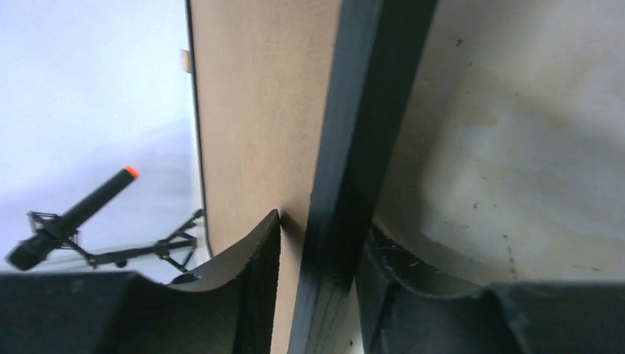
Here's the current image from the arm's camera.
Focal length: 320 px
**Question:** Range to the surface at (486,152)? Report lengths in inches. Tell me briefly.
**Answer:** Its depth is about 4.0 in.

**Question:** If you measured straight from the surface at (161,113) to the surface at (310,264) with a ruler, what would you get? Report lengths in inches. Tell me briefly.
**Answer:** Looks like 24.9 in.

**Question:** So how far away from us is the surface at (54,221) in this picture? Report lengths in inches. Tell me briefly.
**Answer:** Roughly 21.0 in.

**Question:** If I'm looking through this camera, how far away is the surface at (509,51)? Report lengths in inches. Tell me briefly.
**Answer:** 3.6 in from the camera.

